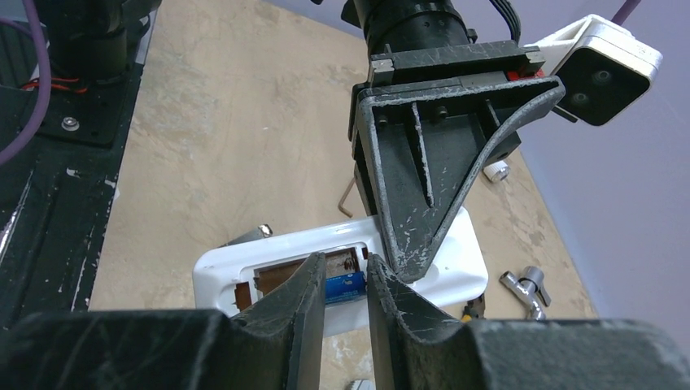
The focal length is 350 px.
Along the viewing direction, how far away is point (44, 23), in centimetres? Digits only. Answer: 30.0
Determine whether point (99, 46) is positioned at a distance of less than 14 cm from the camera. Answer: No
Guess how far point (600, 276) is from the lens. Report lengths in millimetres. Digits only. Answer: 617
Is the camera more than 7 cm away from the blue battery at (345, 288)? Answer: Yes
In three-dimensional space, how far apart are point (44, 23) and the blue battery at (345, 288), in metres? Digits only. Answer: 0.355
